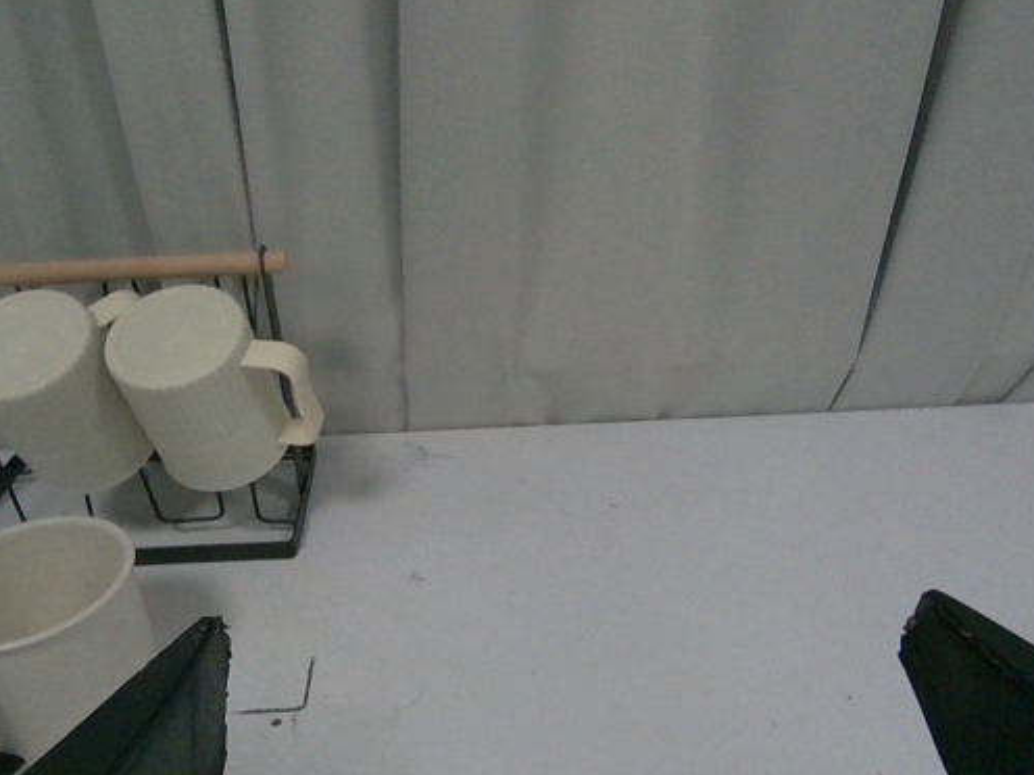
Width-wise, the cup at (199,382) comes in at 87 mm.
